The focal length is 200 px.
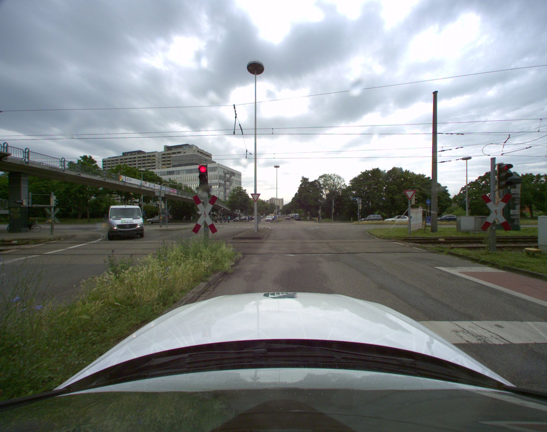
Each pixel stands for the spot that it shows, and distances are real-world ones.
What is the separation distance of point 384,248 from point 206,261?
8.19 m

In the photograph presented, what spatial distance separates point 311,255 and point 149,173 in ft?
213

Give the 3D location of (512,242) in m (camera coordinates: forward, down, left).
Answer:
(12.18, 1.61, -14.02)

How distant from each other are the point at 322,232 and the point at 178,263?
13.7m

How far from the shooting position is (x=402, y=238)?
1324cm

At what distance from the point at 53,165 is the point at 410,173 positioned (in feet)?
219

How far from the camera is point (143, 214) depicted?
15220 mm

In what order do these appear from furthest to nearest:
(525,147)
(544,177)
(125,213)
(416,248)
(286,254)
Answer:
(544,177) → (125,213) → (525,147) → (416,248) → (286,254)

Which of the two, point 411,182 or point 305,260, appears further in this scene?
point 411,182

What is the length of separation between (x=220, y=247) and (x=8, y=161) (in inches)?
856

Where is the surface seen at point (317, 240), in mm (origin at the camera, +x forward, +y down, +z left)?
(12646, 1553, -2493)

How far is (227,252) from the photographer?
260 inches

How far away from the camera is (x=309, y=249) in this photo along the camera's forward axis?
941 cm

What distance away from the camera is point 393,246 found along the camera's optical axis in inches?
396

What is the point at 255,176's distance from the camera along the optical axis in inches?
688

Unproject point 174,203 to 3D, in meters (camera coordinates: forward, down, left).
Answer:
(62.35, -3.29, 31.39)

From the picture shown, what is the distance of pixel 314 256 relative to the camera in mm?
7503

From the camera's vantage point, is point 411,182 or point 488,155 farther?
point 411,182

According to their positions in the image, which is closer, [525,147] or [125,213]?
[525,147]

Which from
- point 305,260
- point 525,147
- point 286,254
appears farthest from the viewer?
point 525,147

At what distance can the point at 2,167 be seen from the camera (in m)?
16.3

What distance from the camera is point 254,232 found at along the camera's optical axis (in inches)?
668

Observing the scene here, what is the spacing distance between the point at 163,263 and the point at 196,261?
873 mm
